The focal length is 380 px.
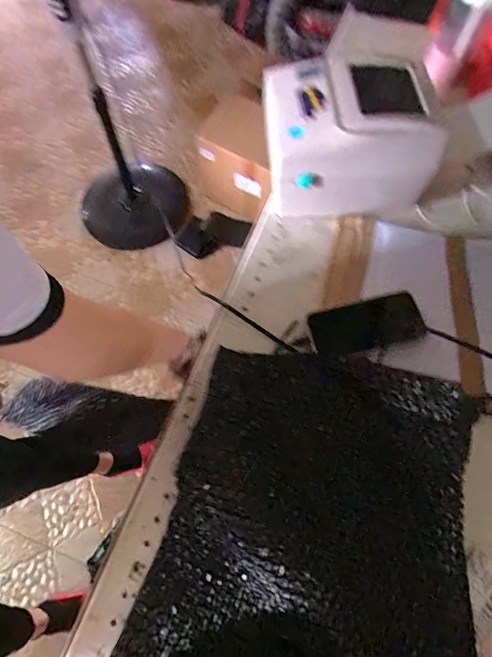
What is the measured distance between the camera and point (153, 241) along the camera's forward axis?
1533 millimetres

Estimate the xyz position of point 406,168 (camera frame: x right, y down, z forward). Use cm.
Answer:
(20.2, -20.2, 48.4)

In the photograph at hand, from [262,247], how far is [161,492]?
35.9cm

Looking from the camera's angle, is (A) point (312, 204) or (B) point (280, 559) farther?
(A) point (312, 204)

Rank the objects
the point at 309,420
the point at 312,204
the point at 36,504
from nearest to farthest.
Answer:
the point at 309,420, the point at 312,204, the point at 36,504

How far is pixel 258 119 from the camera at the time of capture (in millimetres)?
1511

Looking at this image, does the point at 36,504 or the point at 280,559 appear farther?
the point at 36,504

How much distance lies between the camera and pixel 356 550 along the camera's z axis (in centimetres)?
39.6

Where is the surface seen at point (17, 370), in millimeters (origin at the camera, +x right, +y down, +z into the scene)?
(-771, 143, 1295)

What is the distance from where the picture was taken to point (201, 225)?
150.4cm

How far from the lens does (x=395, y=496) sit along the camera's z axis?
41.2 centimetres

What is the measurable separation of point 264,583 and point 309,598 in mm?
44

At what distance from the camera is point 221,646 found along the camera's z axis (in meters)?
0.38

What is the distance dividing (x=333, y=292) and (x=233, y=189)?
110.0 cm

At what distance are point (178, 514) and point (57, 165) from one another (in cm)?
173.0

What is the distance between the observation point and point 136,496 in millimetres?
441

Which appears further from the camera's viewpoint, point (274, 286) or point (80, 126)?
point (80, 126)

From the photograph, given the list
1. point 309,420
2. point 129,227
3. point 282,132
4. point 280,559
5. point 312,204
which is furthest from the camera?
point 129,227

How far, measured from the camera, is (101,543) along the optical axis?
1101 mm

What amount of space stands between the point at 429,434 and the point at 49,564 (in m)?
1.16

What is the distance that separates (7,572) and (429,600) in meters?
1.19

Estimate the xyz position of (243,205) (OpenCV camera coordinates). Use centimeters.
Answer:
(-0.8, -47.7, 148.2)

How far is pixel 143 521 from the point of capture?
0.43m
